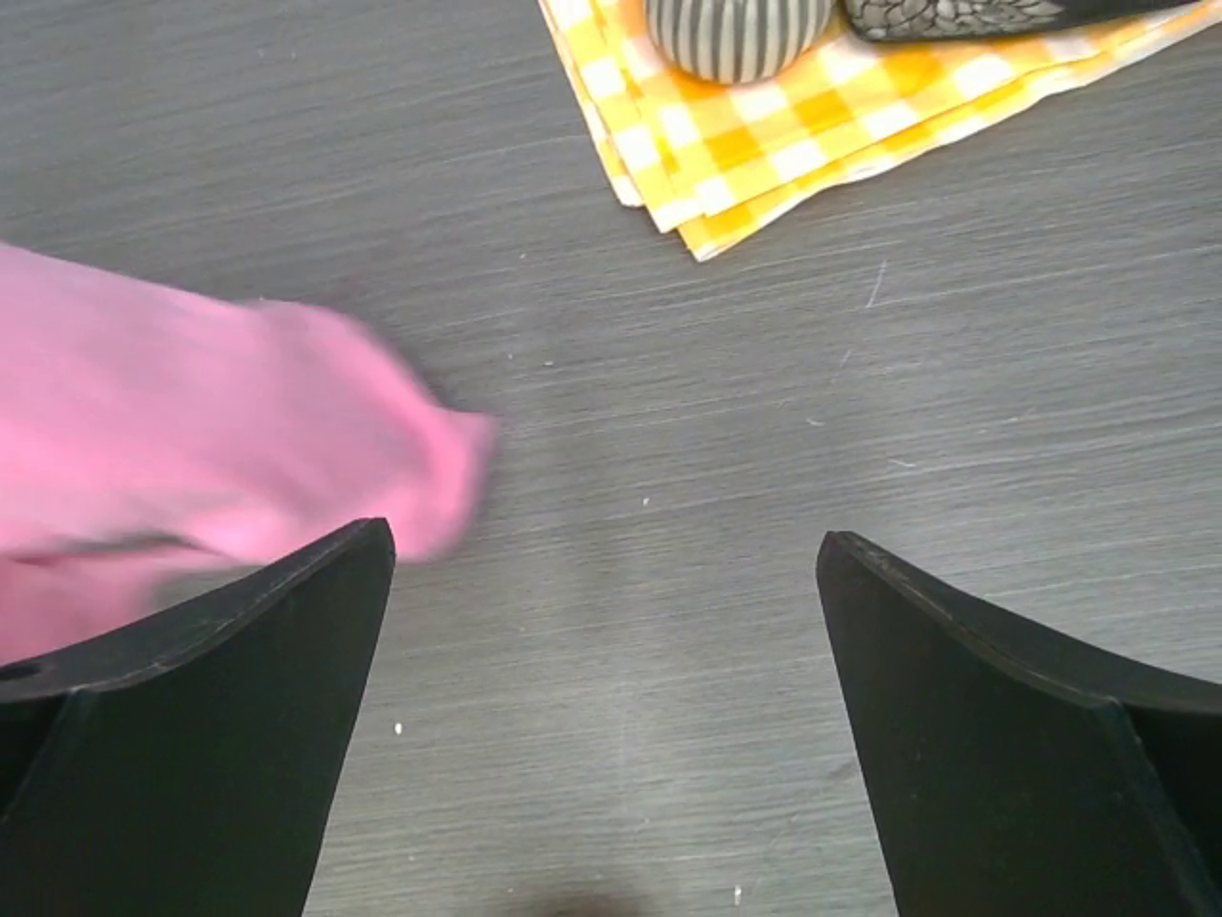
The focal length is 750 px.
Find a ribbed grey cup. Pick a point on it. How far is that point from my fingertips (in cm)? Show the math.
Where the fingertips would meet: at (599, 548), depth ≈ 14.9 cm
Ribbed grey cup: at (718, 39), depth ≈ 36.7 cm
Ahead = object depth − fingertip depth = 36.7 − 14.9 = 21.8 cm
Right of the fingertips ≈ 5.5 cm
Down from the fingertips ≈ -22.5 cm
Total distance = √(ahead² + right² + down²) = √(21.8² + 5.5² + (-22.5)²) = 31.8 cm
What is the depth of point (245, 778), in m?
0.09
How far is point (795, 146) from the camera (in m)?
0.39
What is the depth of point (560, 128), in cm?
42.4
